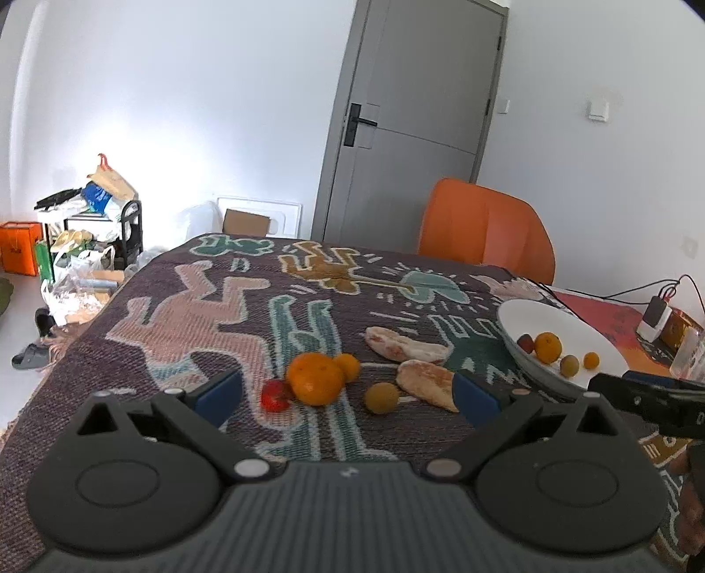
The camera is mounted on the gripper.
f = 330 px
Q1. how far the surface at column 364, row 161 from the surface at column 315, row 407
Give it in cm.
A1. 160.1 centimetres

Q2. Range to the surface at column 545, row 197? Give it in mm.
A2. 1190 millimetres

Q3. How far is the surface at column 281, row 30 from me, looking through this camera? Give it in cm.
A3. 124.1 centimetres

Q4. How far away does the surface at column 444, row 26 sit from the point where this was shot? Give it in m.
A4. 1.299 metres

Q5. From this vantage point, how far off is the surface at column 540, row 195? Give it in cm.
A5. 122.0 centimetres

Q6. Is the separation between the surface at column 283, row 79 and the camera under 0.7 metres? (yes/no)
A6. no

